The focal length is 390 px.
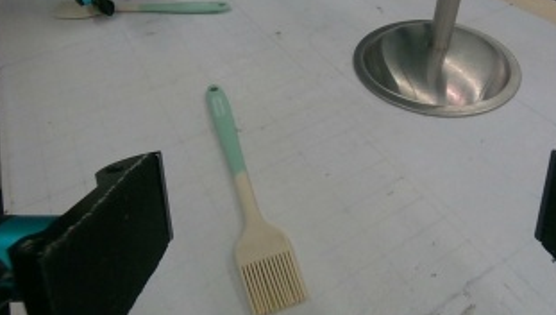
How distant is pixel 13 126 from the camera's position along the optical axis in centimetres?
33.8

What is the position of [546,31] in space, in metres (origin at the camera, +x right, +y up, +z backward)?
(0.269, 0.127, -0.364)

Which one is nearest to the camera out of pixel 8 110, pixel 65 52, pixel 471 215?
pixel 471 215

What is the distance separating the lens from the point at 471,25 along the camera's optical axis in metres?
0.38

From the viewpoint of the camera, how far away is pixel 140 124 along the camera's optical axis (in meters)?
0.32

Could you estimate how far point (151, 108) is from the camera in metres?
0.34

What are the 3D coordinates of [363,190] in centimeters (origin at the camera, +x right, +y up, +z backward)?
(5.8, -2.2, -25.6)

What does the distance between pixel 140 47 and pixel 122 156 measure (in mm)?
154

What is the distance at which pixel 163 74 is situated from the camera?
369 millimetres

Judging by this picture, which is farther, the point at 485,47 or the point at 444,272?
the point at 485,47

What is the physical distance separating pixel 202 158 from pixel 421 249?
163 millimetres

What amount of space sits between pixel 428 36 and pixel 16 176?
0.36 metres

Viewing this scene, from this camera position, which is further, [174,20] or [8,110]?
[174,20]

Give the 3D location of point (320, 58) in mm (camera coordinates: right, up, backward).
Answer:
(41, 94, -363)

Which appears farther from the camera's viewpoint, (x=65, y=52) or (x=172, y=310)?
(x=65, y=52)

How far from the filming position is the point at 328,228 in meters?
0.24

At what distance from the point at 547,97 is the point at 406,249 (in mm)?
194

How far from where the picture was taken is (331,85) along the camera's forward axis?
1.101ft

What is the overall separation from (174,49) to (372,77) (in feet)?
0.66

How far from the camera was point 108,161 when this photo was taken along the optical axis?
29.8 centimetres

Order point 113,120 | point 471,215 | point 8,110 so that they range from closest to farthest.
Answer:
point 471,215 < point 113,120 < point 8,110

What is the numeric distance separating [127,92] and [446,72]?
0.28 metres

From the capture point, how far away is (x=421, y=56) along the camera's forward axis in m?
0.34
